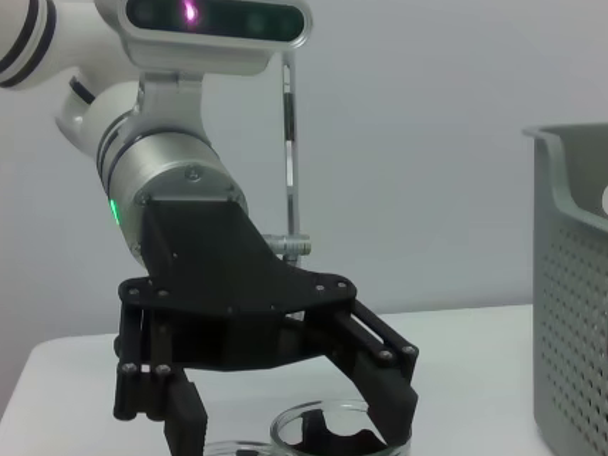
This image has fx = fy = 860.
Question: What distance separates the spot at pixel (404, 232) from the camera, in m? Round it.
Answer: 0.84 m

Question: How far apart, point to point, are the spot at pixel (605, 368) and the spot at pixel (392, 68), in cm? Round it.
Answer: 42 cm

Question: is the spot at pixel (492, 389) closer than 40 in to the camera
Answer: yes

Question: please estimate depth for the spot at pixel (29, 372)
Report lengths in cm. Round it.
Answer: 71 cm

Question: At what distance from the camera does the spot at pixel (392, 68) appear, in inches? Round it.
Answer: 32 in

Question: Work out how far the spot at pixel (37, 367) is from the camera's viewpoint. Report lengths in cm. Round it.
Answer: 72 cm

